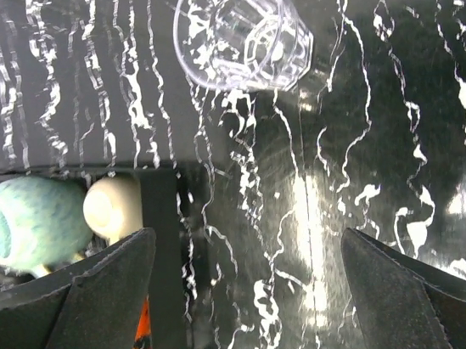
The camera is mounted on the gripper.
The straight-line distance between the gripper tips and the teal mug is 28.9 cm.
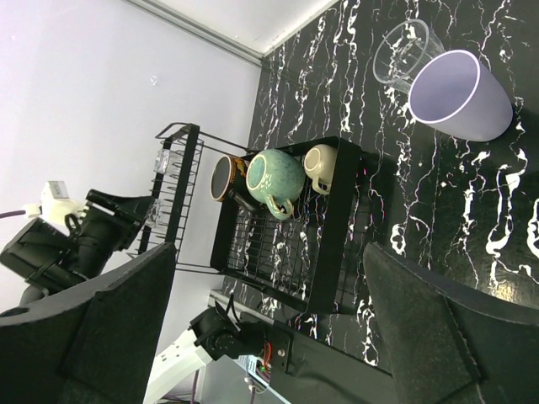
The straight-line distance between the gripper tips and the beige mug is 40.1 cm.
